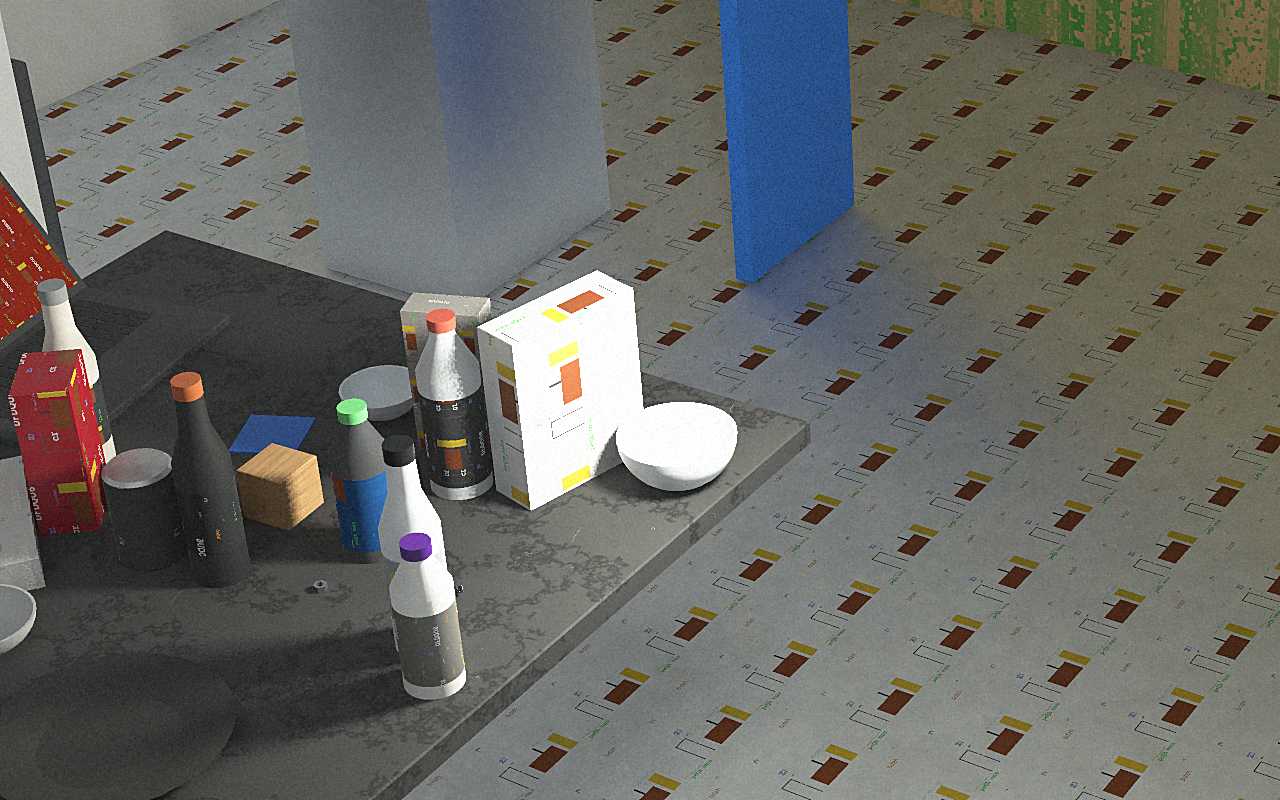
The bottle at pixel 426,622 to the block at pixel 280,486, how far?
roughly 1 ft

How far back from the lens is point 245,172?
roughly 17 ft

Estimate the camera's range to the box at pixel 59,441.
roughly 9 ft

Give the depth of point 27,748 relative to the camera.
roughly 8 ft

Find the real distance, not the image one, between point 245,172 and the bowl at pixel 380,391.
roughly 7 ft

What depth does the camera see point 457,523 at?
roughly 9 ft

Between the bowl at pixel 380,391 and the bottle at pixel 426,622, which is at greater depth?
the bowl

